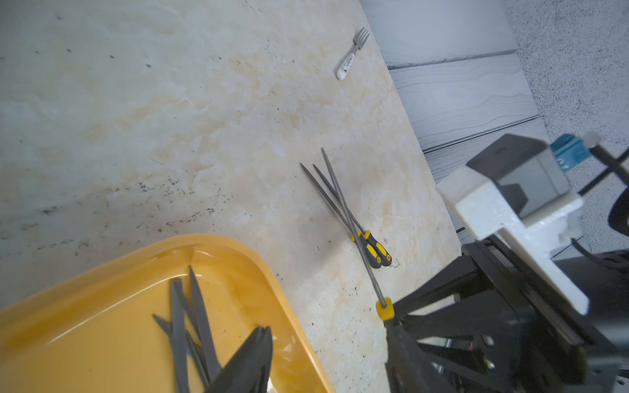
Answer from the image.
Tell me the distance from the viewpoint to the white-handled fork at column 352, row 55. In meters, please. 0.427 m.
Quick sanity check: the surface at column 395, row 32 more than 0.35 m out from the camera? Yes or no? Yes.
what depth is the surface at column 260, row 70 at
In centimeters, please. 28.0 cm.
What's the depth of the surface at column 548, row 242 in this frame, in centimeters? 10.6 cm.
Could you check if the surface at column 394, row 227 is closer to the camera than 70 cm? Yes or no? Yes.
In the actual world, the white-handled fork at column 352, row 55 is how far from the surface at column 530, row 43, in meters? 0.383 m.
